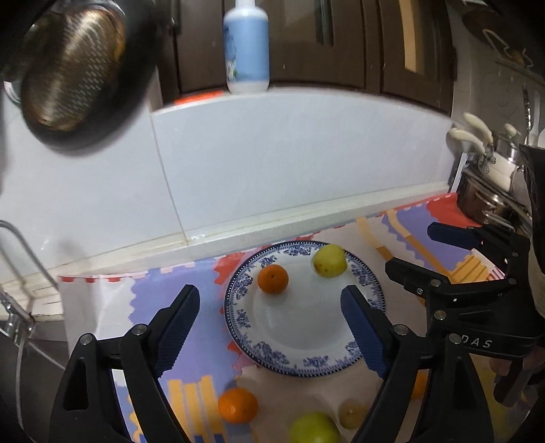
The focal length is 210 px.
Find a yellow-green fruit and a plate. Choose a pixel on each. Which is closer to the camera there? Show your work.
Yellow-green fruit: pixel (330, 260), depth: about 27.3 cm
Plate: pixel (296, 333), depth: about 23.1 cm
Comparison: 23.1 < 27.3
Closer to the camera: plate
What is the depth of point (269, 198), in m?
0.32
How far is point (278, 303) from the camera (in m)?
0.27
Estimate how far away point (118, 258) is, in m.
0.28
